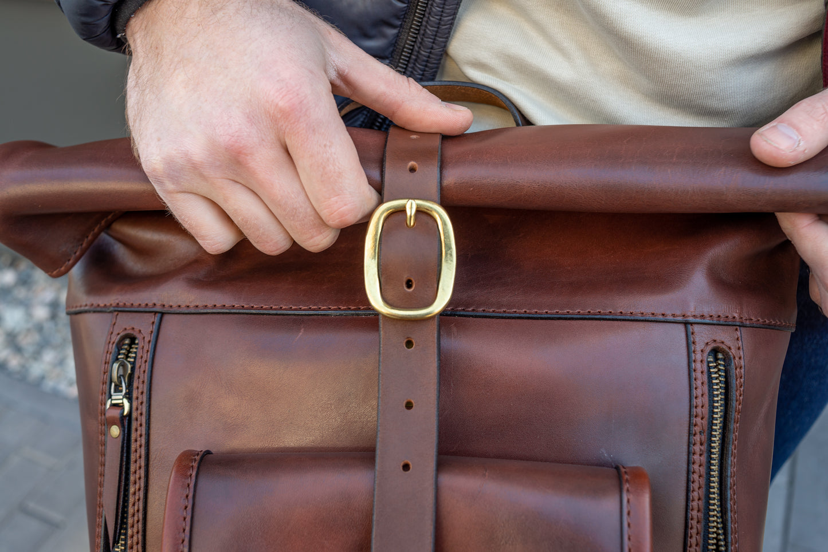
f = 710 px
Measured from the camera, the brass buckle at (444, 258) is 30 centimeters away.
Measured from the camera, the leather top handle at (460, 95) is 37 centimeters away.
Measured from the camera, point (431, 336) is 30 centimeters away.
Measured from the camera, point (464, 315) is 32 centimeters away.
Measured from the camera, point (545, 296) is 31 centimeters away.
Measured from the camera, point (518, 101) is 36 centimeters away.
